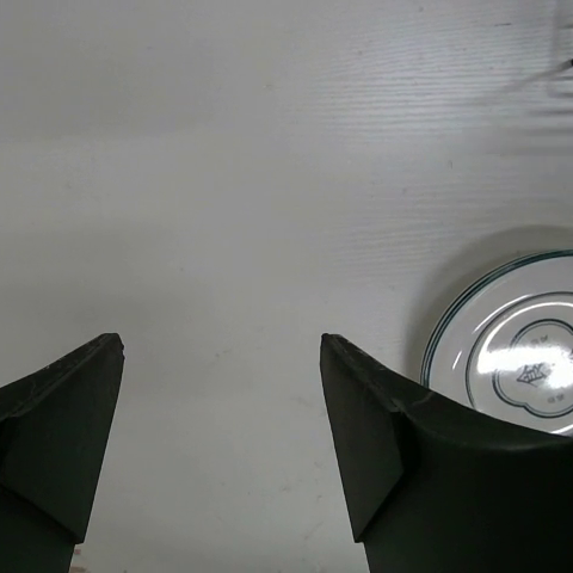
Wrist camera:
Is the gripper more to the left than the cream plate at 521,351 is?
yes
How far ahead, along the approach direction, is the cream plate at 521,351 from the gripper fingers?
9.8 centimeters
